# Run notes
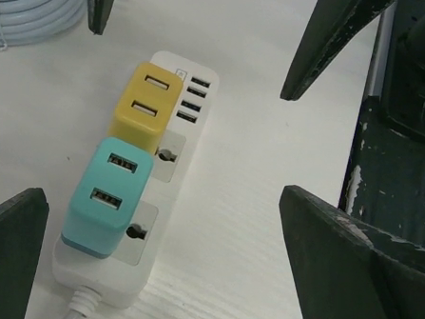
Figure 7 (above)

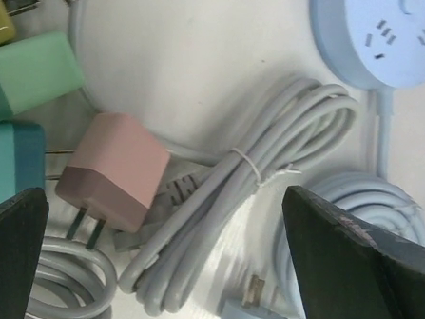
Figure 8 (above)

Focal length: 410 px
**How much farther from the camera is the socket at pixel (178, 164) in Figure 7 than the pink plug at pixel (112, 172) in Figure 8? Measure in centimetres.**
5.2

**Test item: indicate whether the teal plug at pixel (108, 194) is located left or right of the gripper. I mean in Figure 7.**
left

